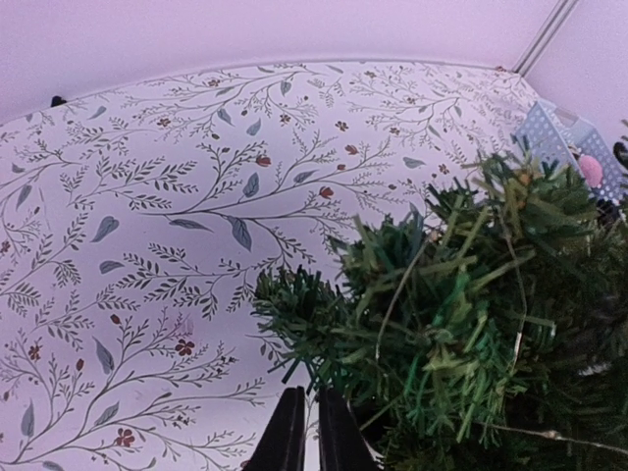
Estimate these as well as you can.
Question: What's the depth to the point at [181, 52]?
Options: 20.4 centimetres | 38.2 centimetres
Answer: 38.2 centimetres

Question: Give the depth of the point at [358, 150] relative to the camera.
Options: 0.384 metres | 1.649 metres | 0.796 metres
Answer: 0.384 metres

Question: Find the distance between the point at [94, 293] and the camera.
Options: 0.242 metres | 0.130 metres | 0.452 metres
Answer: 0.242 metres

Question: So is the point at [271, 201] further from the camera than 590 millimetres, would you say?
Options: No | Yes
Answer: No

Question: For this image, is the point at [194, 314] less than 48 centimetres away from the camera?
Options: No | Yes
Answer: Yes

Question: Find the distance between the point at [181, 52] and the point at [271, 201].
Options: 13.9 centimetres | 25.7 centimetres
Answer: 25.7 centimetres

